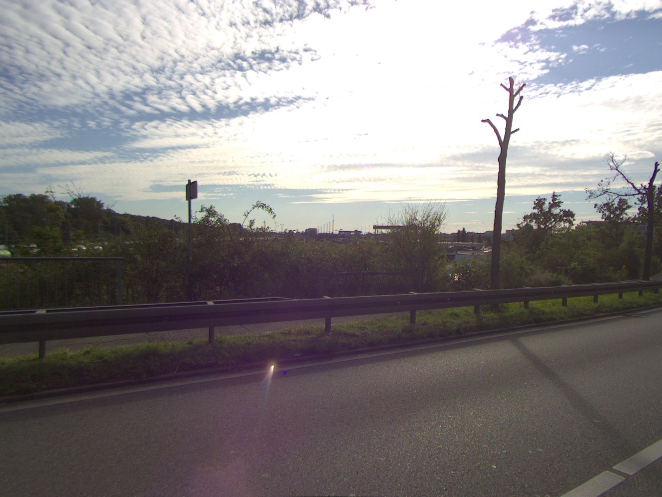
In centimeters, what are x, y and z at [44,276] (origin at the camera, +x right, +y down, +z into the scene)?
(-526, 50, 750)

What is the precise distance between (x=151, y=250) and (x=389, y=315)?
517 centimetres

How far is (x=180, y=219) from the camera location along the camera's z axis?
935cm

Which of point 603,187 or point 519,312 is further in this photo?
point 603,187

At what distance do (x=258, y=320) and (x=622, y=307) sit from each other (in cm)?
1160

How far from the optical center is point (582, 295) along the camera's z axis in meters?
13.3

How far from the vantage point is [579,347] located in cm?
667

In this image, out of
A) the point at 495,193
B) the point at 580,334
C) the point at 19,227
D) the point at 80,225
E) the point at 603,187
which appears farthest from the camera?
the point at 603,187

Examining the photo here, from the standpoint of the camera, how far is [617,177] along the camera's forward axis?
18205 millimetres

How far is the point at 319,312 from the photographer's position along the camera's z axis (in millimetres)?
6463

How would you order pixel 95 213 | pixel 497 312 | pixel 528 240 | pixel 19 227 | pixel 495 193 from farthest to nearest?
1. pixel 528 240
2. pixel 95 213
3. pixel 19 227
4. pixel 495 193
5. pixel 497 312

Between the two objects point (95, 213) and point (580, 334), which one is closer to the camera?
point (580, 334)

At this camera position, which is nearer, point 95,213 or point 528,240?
point 95,213

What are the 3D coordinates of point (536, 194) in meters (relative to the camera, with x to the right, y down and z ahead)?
(18.25, -4.59, 36.12)

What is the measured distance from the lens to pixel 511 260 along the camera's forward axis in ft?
55.9

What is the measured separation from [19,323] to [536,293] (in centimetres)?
1011

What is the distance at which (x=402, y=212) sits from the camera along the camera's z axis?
13.2 metres

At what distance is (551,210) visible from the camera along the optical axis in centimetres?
3483

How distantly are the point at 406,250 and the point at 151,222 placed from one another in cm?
783

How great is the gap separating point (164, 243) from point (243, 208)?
2577 millimetres

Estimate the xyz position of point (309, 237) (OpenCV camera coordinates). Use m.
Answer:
(-0.57, -0.29, 10.81)

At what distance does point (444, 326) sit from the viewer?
24.6ft

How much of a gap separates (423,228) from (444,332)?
19.7 ft
